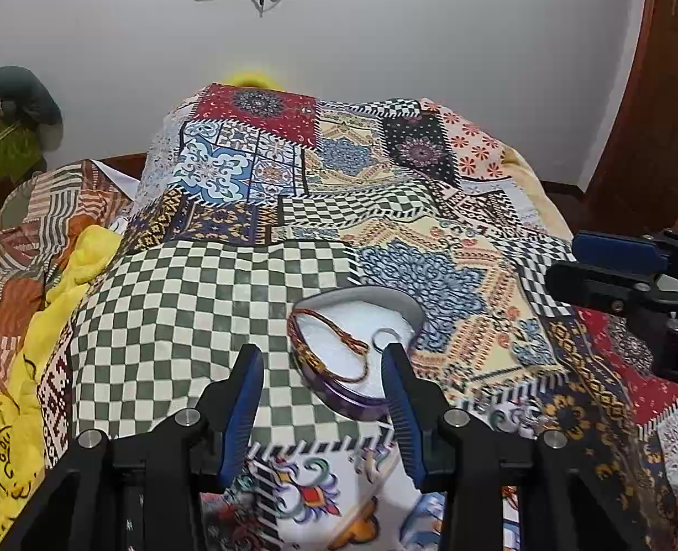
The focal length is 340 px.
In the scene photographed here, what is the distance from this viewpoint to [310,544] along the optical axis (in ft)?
0.487

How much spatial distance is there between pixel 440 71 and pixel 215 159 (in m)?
1.243

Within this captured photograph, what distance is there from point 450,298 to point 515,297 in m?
0.064

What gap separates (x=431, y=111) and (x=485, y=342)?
63.3cm

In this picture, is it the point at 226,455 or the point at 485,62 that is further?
the point at 485,62

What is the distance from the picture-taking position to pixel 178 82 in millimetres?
1096

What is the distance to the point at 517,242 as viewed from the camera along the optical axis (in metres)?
0.399

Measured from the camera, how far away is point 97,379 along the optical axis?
0.674ft

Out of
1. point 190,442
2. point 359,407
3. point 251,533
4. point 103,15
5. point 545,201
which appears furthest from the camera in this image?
point 103,15

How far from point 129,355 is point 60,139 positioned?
1580 mm

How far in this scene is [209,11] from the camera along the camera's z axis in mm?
918

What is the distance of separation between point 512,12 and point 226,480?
1765 mm

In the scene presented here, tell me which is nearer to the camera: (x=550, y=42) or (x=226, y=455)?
(x=226, y=455)

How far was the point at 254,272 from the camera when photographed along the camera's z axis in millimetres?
284

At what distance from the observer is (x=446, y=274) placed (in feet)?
1.080

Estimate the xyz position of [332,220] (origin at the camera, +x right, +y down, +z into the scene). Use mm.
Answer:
(-7, -66, 401)

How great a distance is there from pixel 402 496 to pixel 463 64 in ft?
5.248

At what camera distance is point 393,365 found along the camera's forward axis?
4.25 inches

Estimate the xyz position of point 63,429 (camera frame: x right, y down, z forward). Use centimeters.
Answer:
(-23.3, 13.5, 19.5)

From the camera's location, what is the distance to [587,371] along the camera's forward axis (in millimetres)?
258

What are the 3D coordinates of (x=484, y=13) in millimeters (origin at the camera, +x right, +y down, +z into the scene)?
(651, -1126, 1046)

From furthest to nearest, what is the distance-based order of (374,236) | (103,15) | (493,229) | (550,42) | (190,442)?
(550,42) > (103,15) > (493,229) > (374,236) > (190,442)
